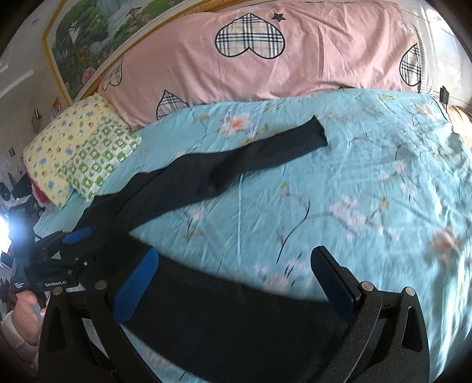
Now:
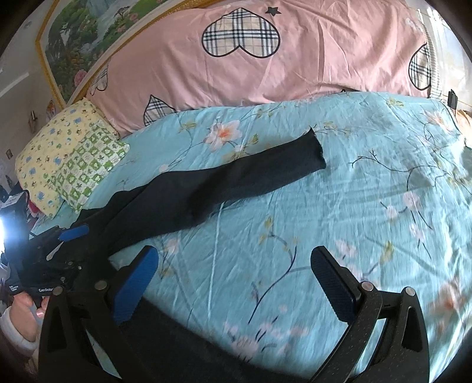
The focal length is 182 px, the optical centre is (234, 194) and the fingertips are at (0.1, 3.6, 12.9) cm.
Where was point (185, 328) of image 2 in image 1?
[216, 278]
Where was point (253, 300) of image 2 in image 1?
[278, 243]
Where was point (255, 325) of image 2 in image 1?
[283, 264]
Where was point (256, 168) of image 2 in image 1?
[270, 147]
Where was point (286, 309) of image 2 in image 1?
[308, 246]
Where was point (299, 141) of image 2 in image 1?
[305, 125]
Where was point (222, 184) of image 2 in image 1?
[240, 160]
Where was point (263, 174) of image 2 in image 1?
[276, 151]
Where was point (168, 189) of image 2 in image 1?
[188, 169]
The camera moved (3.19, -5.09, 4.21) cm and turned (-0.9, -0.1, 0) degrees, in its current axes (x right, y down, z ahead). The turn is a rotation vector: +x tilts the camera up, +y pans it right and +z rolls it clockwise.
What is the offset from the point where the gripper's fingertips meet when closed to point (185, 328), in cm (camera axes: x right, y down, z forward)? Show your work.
In image 1: (216, 278)
Lens distortion: too large to triangulate
Estimated depth ≈ 14.7 cm
Right of the camera ≈ -5.1 cm
Down from the camera ≈ 14.1 cm
From the fingertips = (right, down, depth) − fingertips = (-5.1, 14.1, 14.7) − (0.1, 3.6, 12.9) = (-5.2, 10.5, 1.8) cm
Is that point where the fingertips would close? no
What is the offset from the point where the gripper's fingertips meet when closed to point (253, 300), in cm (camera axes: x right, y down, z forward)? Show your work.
In image 1: (278, 243)
Lens distortion: too large to triangulate
Estimated depth ≈ 15.4 cm
Right of the camera ≈ 1.8 cm
Down from the camera ≈ 10.3 cm
From the fingertips = (right, down, depth) − fingertips = (1.8, 10.3, 15.4) − (0.1, 3.6, 12.9) = (1.7, 6.7, 2.5) cm
Is that point where the fingertips would close? no
